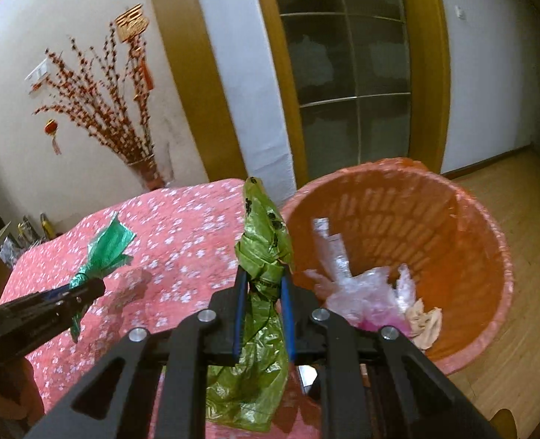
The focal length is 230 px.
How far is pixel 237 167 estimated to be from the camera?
0.90 m

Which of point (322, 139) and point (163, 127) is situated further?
point (322, 139)

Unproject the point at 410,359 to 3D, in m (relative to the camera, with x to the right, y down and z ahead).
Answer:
(0.046, 0.045, 0.053)

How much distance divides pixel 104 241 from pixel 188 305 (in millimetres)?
112

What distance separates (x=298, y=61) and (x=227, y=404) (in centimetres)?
122.4

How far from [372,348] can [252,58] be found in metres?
0.86

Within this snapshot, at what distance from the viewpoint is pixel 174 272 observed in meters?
0.23

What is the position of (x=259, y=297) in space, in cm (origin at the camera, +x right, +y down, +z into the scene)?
(-0.5, 3.9, 10.8)

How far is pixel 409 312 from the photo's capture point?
0.945 ft

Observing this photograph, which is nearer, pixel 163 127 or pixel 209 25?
pixel 209 25

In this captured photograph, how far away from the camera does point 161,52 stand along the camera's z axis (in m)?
0.56

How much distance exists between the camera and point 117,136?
1.451ft

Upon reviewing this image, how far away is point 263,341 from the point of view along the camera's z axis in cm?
9.7

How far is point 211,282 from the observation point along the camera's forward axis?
0.21 m

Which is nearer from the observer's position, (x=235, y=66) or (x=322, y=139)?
(x=235, y=66)

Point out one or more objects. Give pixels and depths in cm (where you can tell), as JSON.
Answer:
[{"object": "orange waste basket", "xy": [450, 212], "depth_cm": 23.6}, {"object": "wooden floor", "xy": [524, 271]}, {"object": "glazed door", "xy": [350, 86], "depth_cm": 105.4}, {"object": "dark green bag", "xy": [105, 249], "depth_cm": 18.9}]

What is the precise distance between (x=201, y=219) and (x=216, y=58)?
0.66m

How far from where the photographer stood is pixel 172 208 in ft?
1.05
